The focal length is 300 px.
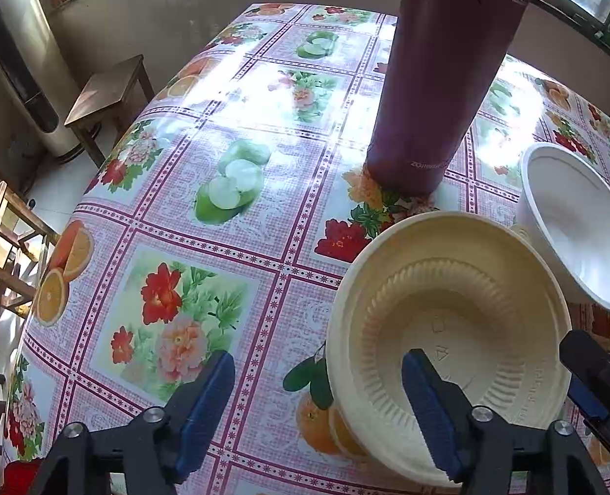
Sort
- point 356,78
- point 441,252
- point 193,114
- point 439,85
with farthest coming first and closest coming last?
point 356,78, point 193,114, point 441,252, point 439,85

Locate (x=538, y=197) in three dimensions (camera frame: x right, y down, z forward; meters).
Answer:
(0.205, -0.050, 0.207)

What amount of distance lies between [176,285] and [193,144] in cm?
12.9

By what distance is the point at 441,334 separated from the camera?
171 millimetres

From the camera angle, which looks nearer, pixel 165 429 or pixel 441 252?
pixel 165 429

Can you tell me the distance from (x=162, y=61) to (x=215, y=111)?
4.630 feet

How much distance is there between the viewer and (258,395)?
158 mm

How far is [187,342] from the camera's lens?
171 millimetres

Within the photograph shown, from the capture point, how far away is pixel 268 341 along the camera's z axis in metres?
0.173

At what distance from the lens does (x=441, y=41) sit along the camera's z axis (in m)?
0.113

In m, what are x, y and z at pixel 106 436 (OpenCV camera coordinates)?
(-0.059, 0.053, 0.061)

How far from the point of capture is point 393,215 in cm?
21.2

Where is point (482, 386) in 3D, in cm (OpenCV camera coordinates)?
(11.4, 8.7, 15.5)

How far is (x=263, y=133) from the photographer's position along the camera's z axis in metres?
0.250

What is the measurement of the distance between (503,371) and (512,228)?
113 millimetres

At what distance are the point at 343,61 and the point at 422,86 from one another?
0.704 ft

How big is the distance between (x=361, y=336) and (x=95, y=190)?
9.92 inches

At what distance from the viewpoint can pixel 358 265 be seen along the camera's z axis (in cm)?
14.1

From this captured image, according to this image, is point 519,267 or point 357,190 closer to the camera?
point 519,267

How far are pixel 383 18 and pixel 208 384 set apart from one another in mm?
532

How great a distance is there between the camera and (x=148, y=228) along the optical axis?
0.676ft

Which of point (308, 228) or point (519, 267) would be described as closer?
point (519, 267)

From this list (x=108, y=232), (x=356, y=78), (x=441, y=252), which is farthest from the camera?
(x=356, y=78)
